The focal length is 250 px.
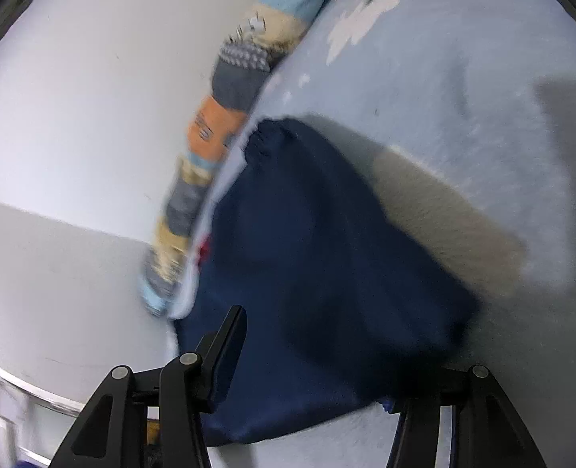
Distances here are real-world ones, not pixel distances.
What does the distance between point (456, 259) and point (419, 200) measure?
2.9cm

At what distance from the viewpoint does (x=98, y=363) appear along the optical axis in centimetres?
75.5

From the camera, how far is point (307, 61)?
0.280 m

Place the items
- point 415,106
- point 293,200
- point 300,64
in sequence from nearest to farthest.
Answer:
point 415,106
point 293,200
point 300,64

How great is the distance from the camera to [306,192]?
157mm

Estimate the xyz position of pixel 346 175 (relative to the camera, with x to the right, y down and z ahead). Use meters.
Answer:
(0.030, -0.030, 0.121)

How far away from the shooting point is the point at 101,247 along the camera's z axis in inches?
46.99

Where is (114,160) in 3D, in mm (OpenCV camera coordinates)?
(-923, -401, 1034)

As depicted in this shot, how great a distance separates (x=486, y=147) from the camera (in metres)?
0.061

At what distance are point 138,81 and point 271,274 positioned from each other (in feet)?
3.903

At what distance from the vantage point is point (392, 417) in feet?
0.211

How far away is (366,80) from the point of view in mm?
138

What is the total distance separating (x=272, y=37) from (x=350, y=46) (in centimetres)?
33.1

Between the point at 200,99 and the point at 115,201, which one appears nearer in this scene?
the point at 200,99

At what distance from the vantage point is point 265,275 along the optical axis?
0.170 meters

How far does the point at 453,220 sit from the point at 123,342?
1305 millimetres

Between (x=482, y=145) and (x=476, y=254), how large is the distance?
0.130ft

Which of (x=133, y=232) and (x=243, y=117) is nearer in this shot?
(x=243, y=117)

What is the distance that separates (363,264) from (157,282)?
106.0cm

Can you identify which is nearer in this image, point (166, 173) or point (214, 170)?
point (214, 170)

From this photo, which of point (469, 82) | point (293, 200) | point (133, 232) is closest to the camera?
point (469, 82)

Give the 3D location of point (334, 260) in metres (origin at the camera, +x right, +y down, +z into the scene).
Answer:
(0.022, 0.013, 0.116)

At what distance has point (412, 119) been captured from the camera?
0.314 ft
